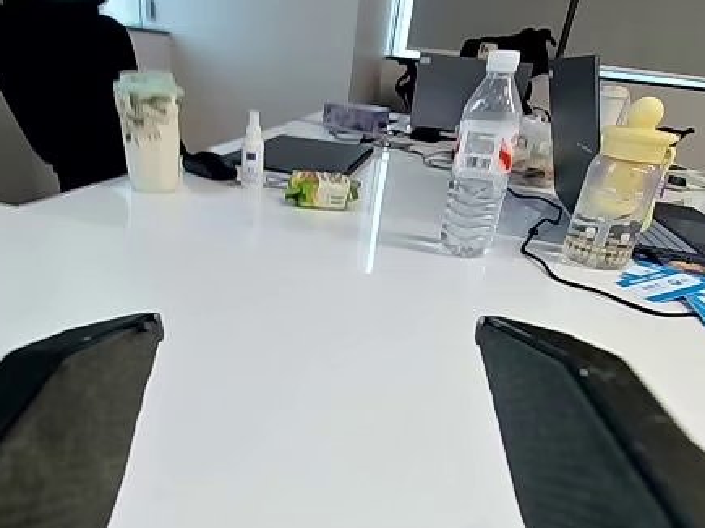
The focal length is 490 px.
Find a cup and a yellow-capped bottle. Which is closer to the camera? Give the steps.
Cup: at (148, 132), depth ≈ 63.9 cm
Yellow-capped bottle: at (615, 190), depth ≈ 55.8 cm
Comparison: 55.8 < 63.9
Closer to the camera: yellow-capped bottle
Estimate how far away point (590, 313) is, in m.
0.483
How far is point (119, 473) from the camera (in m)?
0.081
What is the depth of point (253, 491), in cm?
25.8
